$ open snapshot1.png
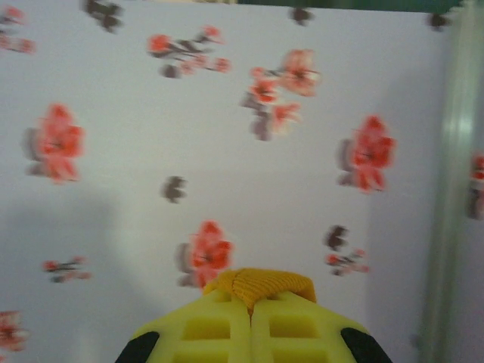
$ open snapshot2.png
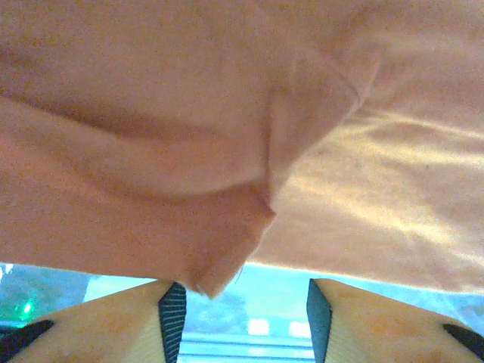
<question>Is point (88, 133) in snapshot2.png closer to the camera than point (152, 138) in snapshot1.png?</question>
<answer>Yep.</answer>
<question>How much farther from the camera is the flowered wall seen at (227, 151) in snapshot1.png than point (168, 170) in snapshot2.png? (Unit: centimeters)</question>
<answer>35.0</answer>
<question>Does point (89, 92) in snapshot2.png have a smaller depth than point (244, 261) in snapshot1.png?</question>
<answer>Yep.</answer>
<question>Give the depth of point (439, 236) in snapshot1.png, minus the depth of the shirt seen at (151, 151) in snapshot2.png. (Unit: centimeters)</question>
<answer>35.8</answer>
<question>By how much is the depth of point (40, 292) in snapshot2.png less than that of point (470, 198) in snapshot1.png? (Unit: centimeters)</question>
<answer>26.5</answer>
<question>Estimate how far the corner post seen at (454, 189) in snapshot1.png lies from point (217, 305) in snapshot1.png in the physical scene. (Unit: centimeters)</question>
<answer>48.3</answer>
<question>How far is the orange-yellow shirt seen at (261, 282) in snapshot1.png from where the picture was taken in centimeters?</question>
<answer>8.5</answer>
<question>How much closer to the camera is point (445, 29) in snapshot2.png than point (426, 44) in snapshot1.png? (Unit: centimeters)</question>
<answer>35.9</answer>
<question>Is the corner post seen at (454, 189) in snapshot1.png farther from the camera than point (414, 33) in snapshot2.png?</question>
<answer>Yep.</answer>
